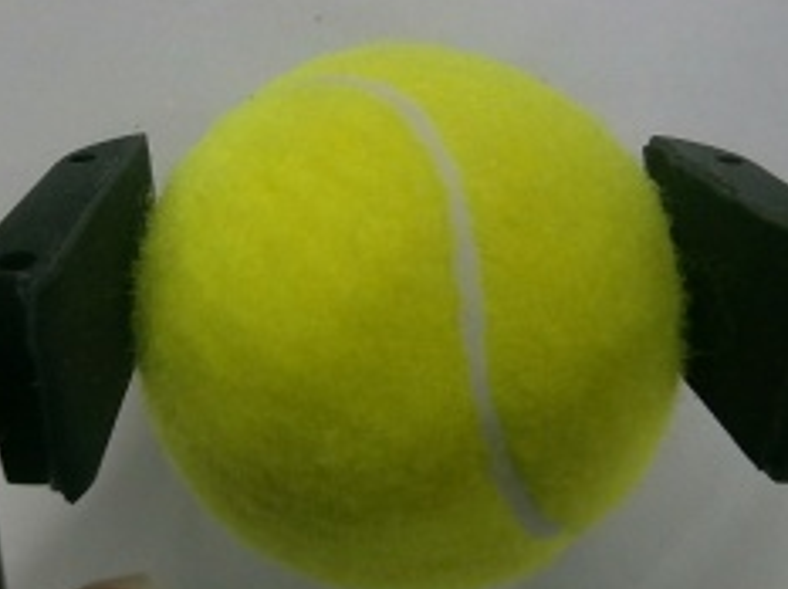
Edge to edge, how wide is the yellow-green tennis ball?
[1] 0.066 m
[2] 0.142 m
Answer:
1
